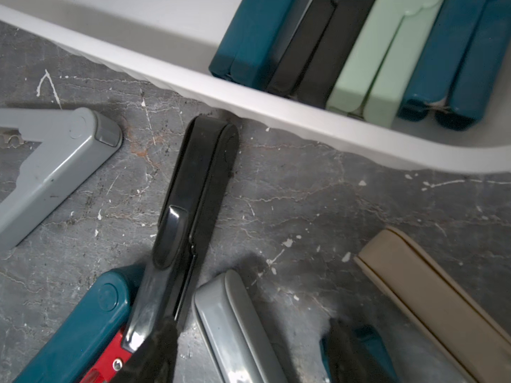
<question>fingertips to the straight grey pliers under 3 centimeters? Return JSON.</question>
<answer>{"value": false}</answer>
